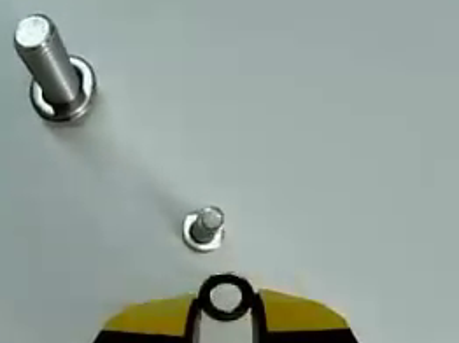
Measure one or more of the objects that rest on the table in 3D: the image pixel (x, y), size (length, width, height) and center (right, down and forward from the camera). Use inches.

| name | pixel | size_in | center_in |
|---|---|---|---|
| large metal bolt | [63, 86] | [1.4, 1.2, 2.7] | [-3.3, -1.8, 6.2] |
| large metal bolt | [204, 228] | [0.8, 0.7, 0.6] | [-0.5, 1.1, 7.0] |

